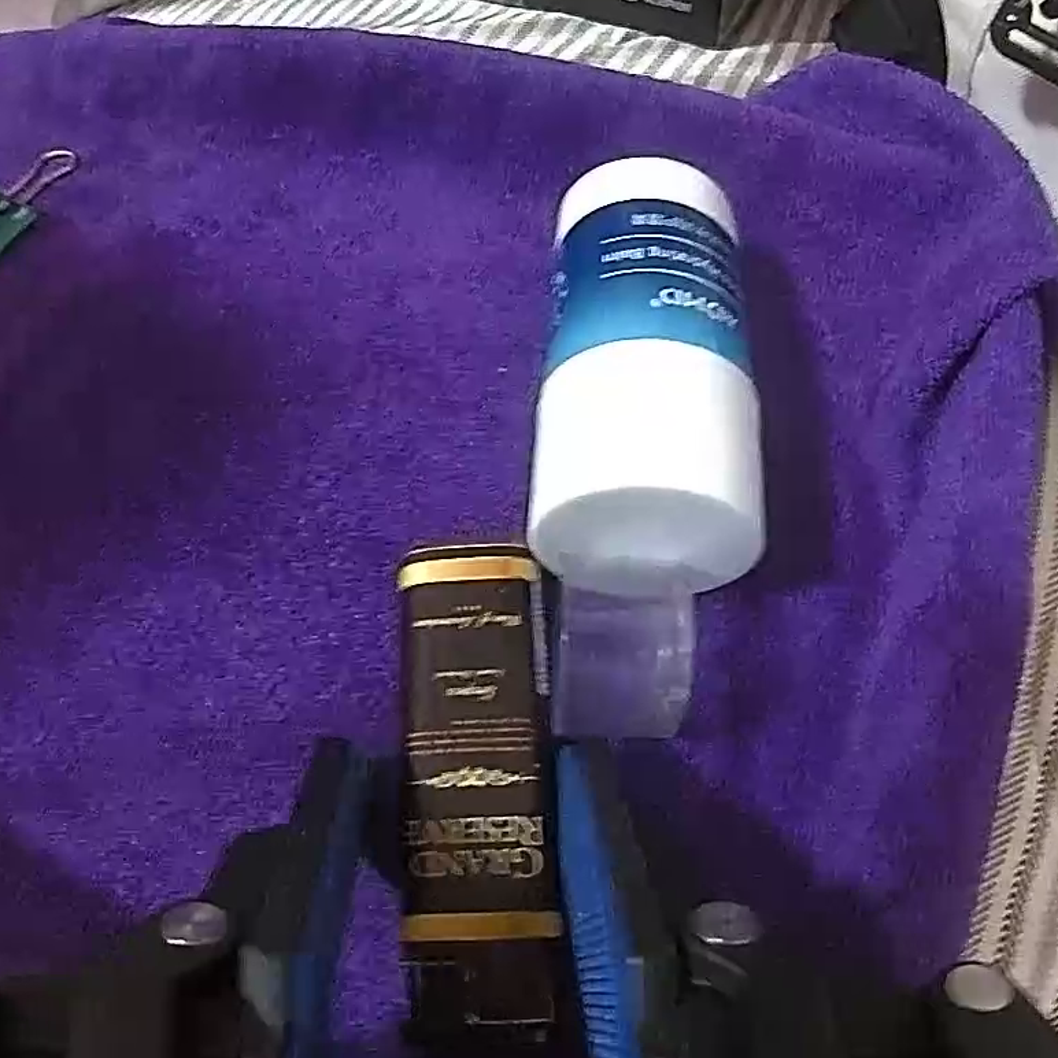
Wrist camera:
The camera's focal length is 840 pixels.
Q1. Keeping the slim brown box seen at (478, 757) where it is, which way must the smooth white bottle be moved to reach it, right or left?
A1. left

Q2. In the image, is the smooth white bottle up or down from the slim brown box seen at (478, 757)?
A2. up

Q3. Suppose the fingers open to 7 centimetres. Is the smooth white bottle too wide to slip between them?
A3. No

